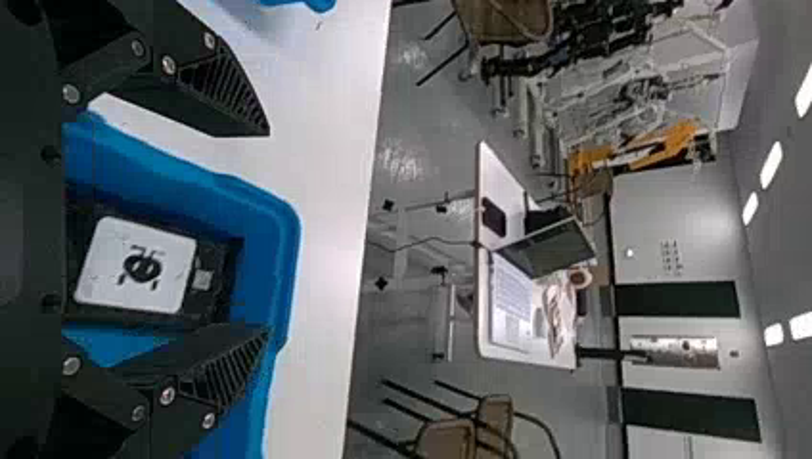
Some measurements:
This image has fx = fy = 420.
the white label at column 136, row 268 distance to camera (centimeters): 28.3
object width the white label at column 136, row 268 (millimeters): 66
